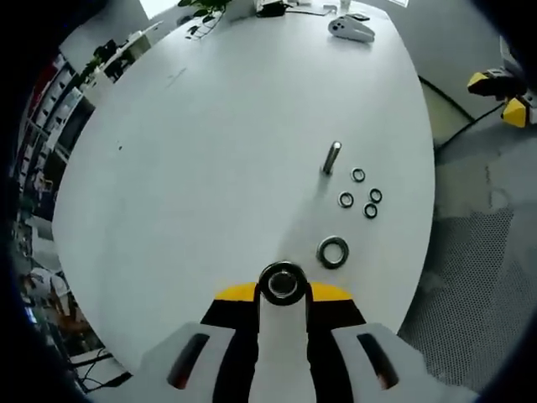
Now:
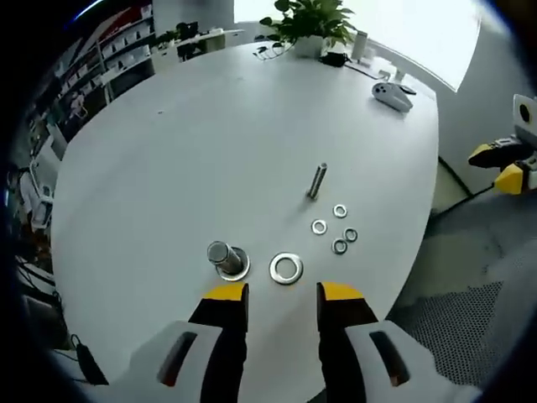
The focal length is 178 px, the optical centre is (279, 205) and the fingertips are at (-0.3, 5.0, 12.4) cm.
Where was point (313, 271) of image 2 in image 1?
[355, 244]
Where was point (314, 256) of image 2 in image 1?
[350, 229]
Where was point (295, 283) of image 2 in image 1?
[345, 262]
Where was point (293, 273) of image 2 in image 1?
[340, 254]
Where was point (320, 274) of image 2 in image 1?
[362, 244]
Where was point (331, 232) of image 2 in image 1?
[358, 199]
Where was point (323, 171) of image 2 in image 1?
[337, 150]
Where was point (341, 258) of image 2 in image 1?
[374, 221]
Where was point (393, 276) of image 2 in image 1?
[420, 222]
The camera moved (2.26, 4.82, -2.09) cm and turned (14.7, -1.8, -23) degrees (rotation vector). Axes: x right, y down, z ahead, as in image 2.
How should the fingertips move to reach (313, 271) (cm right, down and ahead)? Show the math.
Same point in image 1: (355, 244)
Lens distortion: small
Corrected for the turn = (355, 244) rotated by (-14.7, 1.8, 23) degrees = (337, 329)
Disparity in y = 329 - 271 = 58 px
Pixels from centre = 329 - 205 = 124 px
Depth = (focal length * move down - pixels from centre * move ahead) / disparity = (178 * 4.82 - 124 * (-2.09)) / 58 = (857.96 - (-259.16)) / 58 = 1117.12 / 58 = 19.3 cm
Right of the camera ≈ 3.9 cm
Down from the camera ≈ 7.6 cm
Offset = (right, down, depth) - fingertips = (3.9, 7.6, 19.3) - (-0.3, 5.0, 12.4) = (4.2, 2.6, 6.9) cm
Between the fingers? no
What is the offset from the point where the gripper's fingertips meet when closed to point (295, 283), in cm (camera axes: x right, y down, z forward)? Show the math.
Same point in image 1: (345, 262)
Lens distortion: small
Corrected for the turn = (345, 262) rotated by (-14.7, 1.8, 23) degrees = (320, 346)
Disparity in y = 346 - 283 = 63 px
Pixels from centre = 346 - 205 = 141 px
Depth = (focal length * move down - pixels from centre * move ahead) / disparity = (178 * 4.82 - 141 * (-2.09)) / 63 = (857.96 - (-294.69)) / 63 = 1152.65 / 63 = 18.3 cm
Right of the camera ≈ 1.8 cm
Down from the camera ≈ 8.6 cm
Offset = (right, down, depth) - fingertips = (1.8, 8.6, 18.3) - (-0.3, 5.0, 12.4) = (2.1, 3.6, 5.9) cm
Between the fingers? no
